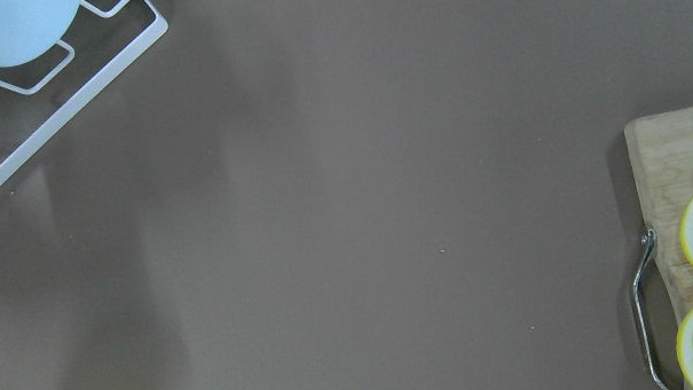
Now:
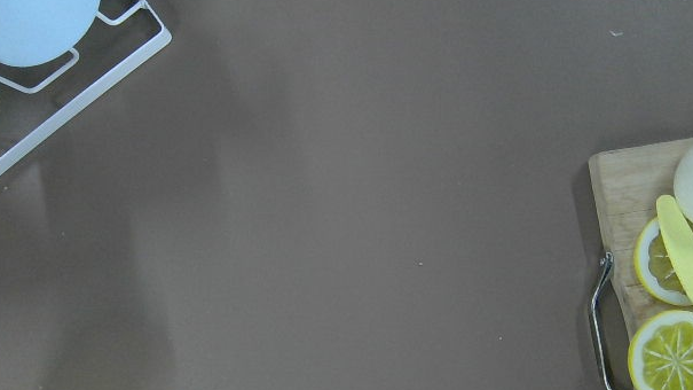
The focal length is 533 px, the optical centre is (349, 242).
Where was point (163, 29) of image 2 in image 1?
[158, 17]
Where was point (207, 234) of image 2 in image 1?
[216, 230]
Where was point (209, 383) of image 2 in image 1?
[225, 385]
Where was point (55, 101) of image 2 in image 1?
[55, 100]
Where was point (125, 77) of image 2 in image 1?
[123, 70]
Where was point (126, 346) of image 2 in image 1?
[140, 350]
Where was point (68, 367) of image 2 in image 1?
[83, 373]
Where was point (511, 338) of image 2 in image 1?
[544, 328]
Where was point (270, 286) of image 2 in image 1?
[283, 281]
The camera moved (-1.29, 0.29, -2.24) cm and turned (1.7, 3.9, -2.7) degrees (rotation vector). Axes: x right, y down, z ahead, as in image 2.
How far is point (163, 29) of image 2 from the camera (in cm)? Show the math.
In image 1: (158, 17)
Lens distortion: small
With the camera's turn undone = (158, 17) rotated by (-1.7, -3.9, 2.7) degrees = (129, 20)
Disparity in x = 129 - 163 = -34 px
Pixels from centre = 129 - 349 = -220 px
Depth = (focal length × move right - pixels from centre × move ahead) / disparity = (533 × (-1.29) - (-220) × (-2.24)) / (-34) = (-687.57 - 492.8) / (-34) = -1180.37 / (-34) = 34.7 cm
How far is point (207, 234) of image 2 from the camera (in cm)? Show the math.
In image 1: (216, 230)
Lens distortion: small
With the camera's turn undone = (216, 230) rotated by (-1.7, -3.9, 2.7) degrees = (177, 238)
Disparity in x = 177 - 207 = -30 px
Pixels from centre = 177 - 349 = -172 px
Depth = (focal length × move right - pixels from centre × move ahead) / disparity = (533 × (-1.29) - (-172) × (-2.24)) / (-30) = (-687.57 - 385.28) / (-30) = -1072.85 / (-30) = 35.8 cm
